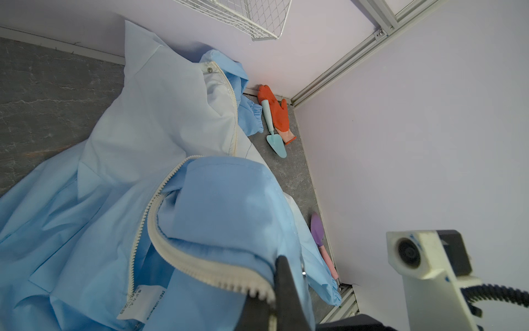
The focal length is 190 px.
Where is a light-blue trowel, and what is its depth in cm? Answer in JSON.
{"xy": [274, 139], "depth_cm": 64.1}
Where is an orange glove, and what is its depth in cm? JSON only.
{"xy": [280, 111], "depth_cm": 68.3}
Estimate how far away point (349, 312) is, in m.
0.644
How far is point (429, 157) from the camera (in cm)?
50.8
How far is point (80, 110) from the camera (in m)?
0.350
